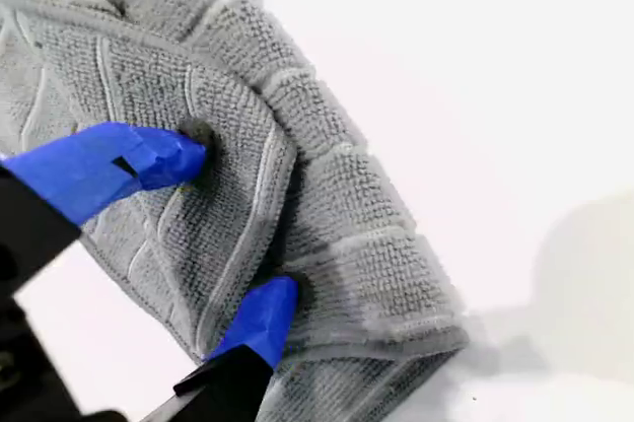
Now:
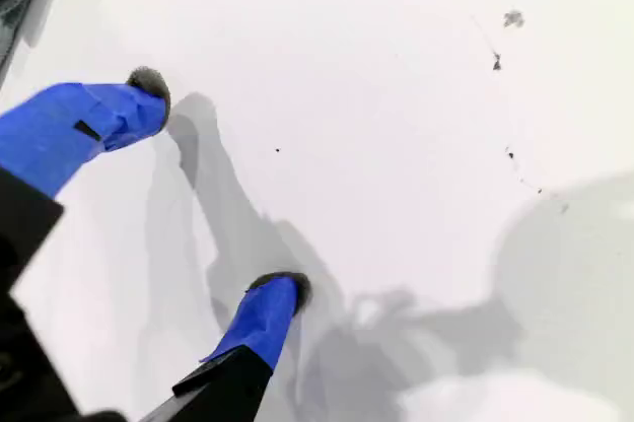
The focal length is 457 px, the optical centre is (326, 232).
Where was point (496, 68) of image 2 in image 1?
out of view
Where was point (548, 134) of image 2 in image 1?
out of view
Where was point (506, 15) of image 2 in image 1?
out of view
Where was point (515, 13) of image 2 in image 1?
out of view
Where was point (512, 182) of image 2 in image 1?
out of view
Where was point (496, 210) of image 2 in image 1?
out of view
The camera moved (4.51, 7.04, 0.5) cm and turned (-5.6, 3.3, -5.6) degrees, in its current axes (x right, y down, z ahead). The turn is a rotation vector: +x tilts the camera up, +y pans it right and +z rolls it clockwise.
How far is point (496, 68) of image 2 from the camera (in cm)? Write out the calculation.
In image 1: out of view, so can't triangulate
Estimated depth ≈ 9.6 cm
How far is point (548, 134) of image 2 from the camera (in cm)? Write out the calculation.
In image 1: out of view, so can't triangulate
Estimated depth ≈ 9.4 cm
